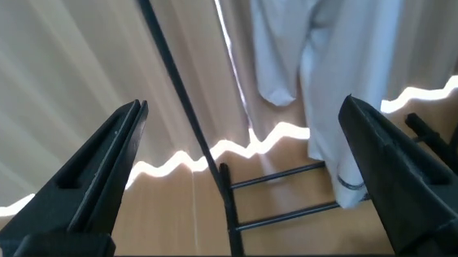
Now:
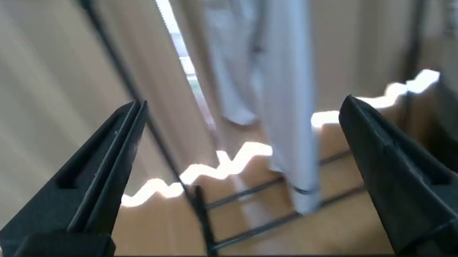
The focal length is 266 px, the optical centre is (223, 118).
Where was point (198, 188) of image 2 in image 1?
[222, 165]
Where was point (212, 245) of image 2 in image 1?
[236, 226]
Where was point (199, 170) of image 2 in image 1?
[228, 147]
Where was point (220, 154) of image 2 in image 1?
[251, 133]
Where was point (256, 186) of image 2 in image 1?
[289, 169]
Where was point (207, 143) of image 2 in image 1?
[240, 120]
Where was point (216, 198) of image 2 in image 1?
[243, 178]
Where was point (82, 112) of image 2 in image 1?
[114, 79]
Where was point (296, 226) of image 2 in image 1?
[326, 216]
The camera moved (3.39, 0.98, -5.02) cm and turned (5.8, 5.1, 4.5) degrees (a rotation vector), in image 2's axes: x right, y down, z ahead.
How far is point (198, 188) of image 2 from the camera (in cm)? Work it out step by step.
Same point in image 1: (222, 165)
Lens distortion: small
Without the rotation = (222, 165) rotated by (-5.8, -5.1, -4.5) degrees = (203, 194)
Shift in y = 194 - 188 = 6 px, too small to triangulate
Estimated depth ≈ 107.4 cm
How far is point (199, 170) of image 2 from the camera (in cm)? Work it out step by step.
Same point in image 1: (228, 147)
Lens distortion: small
Without the rotation = (228, 147) rotated by (-5.8, -5.1, -4.5) degrees = (208, 175)
Shift in x = 208 - 199 = 9 px, too small to triangulate
Estimated depth ≈ 105.9 cm
